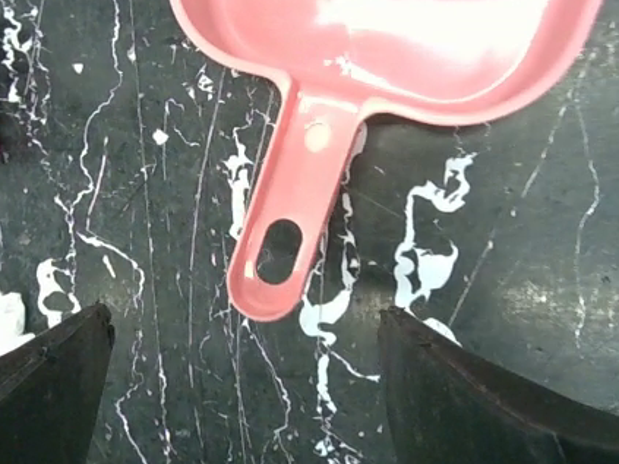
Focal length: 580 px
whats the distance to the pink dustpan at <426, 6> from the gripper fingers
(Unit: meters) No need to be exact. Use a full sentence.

From the fingertips, the distance to the pink dustpan at <426, 6> comes to 0.14 m.

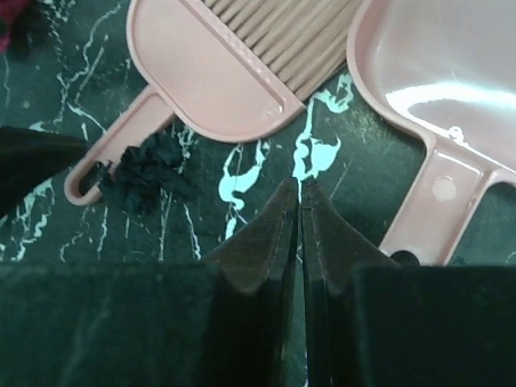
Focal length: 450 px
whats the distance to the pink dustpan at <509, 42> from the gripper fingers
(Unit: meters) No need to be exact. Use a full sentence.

From the fingertips, the distance to the pink dustpan at <509, 42> comes to 0.13 m.

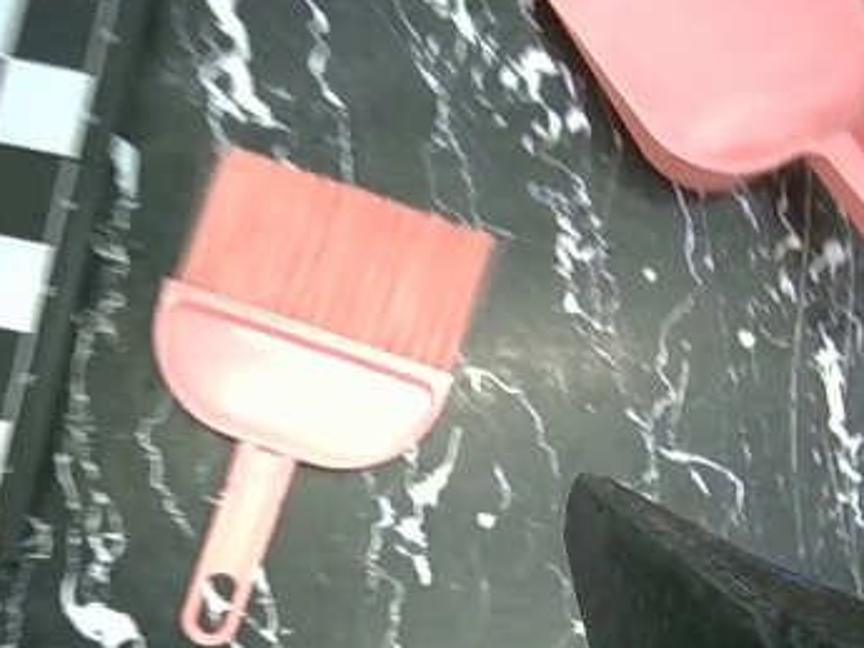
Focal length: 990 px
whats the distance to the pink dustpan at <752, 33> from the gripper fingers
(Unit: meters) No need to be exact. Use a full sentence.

From the fingertips, the distance to the pink dustpan at <752, 33> comes to 0.39 m.

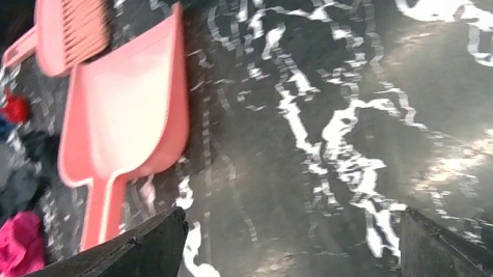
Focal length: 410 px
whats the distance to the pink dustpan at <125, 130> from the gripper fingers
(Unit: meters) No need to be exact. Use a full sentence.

From the fingertips, the distance to the pink dustpan at <125, 130> comes to 0.25 m.

